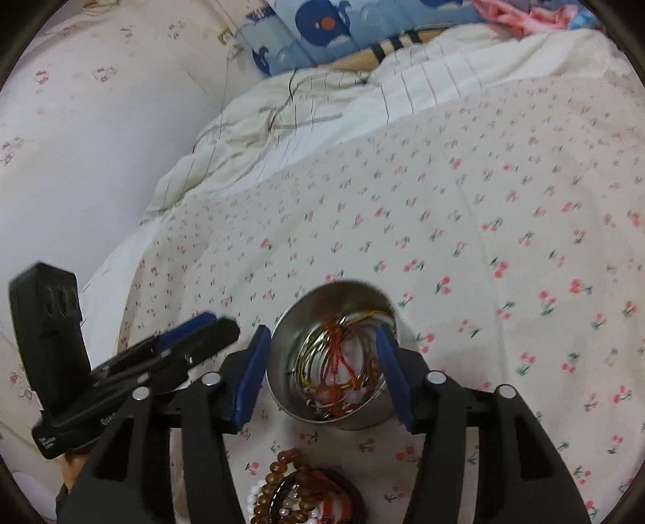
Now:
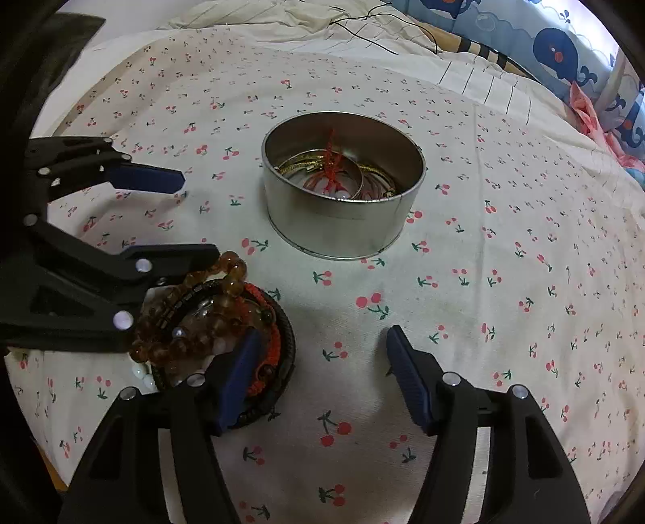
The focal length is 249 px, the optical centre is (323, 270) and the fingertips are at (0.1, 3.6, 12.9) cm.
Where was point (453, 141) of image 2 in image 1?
[434, 196]
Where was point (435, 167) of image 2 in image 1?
[430, 257]
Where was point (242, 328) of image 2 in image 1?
[323, 497]
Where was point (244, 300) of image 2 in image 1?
[316, 482]
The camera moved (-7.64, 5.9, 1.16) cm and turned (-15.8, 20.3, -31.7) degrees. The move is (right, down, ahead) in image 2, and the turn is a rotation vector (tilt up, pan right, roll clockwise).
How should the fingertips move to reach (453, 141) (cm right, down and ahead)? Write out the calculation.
Match in image 1: (434, 196)
Lens distortion: too large to triangulate
Depth by eye ≈ 22.9 cm
Right of the camera ≈ 15.0 cm
Down from the camera ≈ -14.8 cm
From the fingertips = (right, down, depth) - fingertips = (15.0, -14.8, 22.9) - (0.1, 3.6, 12.9) = (14.9, -18.4, 10.0) cm
Between the fingers? no
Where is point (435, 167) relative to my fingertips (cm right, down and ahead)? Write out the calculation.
Match in image 1: (430, 257)
Lens distortion: too large to triangulate
Depth by eye ≈ 19.8 cm
Right of the camera ≈ 10.4 cm
Down from the camera ≈ -9.5 cm
From the fingertips = (right, down, depth) - fingertips = (10.4, -9.5, 19.8) - (0.1, 3.6, 12.9) = (10.3, -13.1, 6.9) cm
Between the fingers? no
